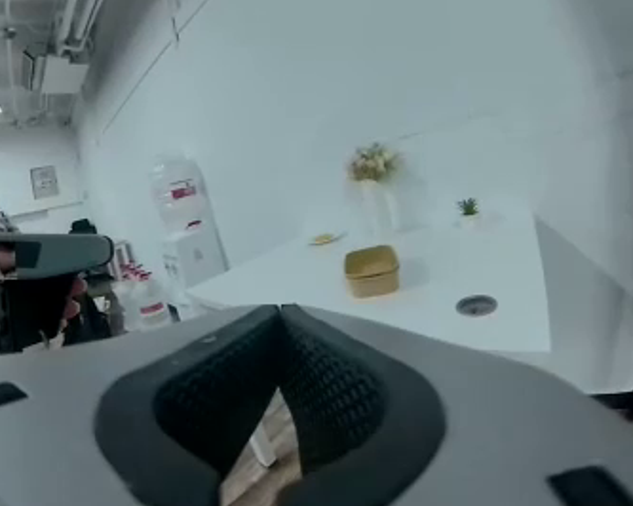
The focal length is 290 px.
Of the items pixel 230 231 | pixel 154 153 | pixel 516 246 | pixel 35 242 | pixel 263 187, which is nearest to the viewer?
pixel 35 242

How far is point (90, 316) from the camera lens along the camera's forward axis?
2.110 meters

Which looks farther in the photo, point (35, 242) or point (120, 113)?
point (120, 113)

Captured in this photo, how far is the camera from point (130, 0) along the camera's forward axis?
1582 millimetres

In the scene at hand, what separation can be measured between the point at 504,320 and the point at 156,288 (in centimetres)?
258.6

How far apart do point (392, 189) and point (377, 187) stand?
92 millimetres

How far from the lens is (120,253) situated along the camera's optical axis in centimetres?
310.6

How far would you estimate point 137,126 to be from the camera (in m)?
2.068

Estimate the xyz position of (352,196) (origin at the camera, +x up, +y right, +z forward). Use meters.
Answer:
(0.215, 0.144, 1.110)

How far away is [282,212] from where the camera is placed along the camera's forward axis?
1.364m

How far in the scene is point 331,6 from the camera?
2.696 ft

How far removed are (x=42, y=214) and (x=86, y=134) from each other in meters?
1.774

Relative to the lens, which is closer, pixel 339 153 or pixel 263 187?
pixel 339 153

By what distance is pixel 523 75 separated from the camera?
623 mm

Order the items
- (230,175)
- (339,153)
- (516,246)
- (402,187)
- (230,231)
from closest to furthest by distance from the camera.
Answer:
(516,246), (402,187), (339,153), (230,175), (230,231)

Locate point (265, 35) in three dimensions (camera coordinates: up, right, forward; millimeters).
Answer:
(987, -222, 1035)

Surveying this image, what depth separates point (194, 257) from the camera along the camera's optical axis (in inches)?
65.45

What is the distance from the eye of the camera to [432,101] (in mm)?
801

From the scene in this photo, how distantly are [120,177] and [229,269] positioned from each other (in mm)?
1996

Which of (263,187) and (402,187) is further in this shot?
(263,187)

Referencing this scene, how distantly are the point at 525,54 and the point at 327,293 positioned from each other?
2.795 ft

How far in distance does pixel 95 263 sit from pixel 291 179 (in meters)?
1.136

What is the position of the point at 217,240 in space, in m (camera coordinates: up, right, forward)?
(0.061, -0.628, 1.780)
